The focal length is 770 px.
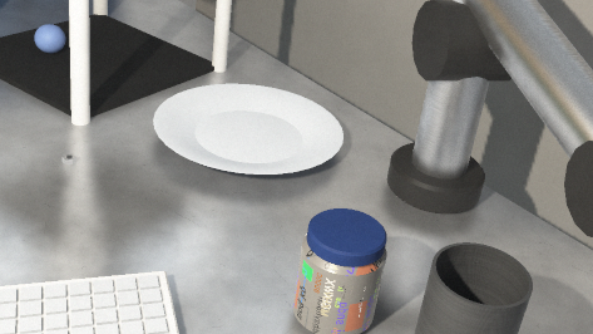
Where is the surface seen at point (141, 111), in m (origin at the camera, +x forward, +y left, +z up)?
(1.008, 0.197, 0.072)

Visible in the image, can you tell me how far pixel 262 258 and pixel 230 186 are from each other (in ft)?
0.432

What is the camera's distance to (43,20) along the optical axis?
1.219 metres

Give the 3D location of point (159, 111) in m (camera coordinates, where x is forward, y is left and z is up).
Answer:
(0.973, 0.168, 0.069)

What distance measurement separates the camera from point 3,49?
1097mm

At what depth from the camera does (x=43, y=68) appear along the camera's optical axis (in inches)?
41.82

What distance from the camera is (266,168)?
89.6 centimetres

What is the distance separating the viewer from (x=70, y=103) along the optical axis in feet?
3.240

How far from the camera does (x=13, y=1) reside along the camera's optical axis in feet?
4.163

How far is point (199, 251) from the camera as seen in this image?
77.4cm

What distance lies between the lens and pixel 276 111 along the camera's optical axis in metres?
1.038

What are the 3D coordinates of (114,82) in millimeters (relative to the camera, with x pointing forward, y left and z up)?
(1053, 241, 113)

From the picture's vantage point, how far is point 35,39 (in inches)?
42.76
